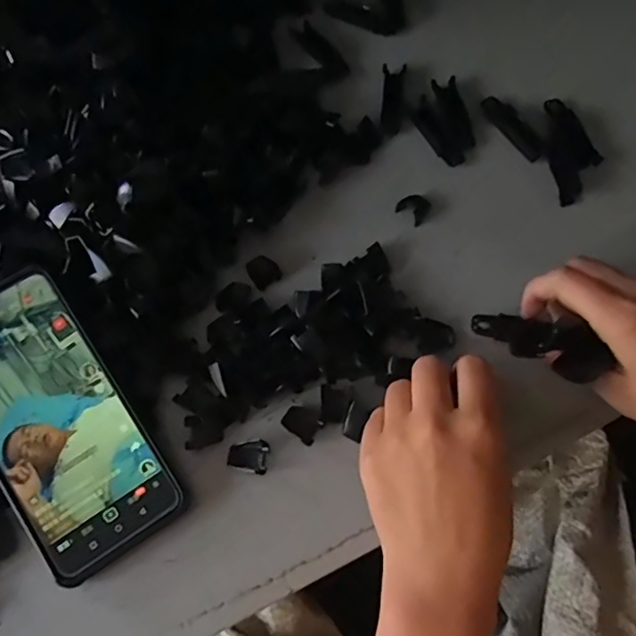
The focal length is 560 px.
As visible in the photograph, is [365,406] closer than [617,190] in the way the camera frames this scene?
Yes

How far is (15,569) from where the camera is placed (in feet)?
1.015

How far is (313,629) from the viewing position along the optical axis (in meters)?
0.399

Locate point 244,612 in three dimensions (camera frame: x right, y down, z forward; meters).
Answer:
(-0.039, 0.156, 0.297)

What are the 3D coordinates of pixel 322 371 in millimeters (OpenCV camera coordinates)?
(2, 32, 336)

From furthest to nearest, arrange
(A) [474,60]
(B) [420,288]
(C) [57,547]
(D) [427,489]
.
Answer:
1. (A) [474,60]
2. (B) [420,288]
3. (C) [57,547]
4. (D) [427,489]

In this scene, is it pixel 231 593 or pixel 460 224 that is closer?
pixel 231 593

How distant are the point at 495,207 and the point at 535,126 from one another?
0.076 metres

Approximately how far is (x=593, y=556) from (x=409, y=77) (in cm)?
36.9

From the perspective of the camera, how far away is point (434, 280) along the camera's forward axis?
1.211ft

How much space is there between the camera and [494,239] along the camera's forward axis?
0.380 m

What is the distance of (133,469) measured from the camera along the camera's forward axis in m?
0.312

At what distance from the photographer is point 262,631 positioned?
39.6 cm

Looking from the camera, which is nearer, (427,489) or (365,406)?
(427,489)

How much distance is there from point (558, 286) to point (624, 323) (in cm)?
3.9

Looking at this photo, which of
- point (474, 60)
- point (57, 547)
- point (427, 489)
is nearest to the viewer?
point (427, 489)

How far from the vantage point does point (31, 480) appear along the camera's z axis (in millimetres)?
307

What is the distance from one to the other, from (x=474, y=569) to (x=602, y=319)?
0.143 m

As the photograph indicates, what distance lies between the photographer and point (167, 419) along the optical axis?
1.095ft

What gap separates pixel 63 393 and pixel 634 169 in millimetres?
408

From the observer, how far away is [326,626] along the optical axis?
1.327ft

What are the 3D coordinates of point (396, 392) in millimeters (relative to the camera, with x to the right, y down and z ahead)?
(43, 41, 306)

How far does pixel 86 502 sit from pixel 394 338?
0.200 m
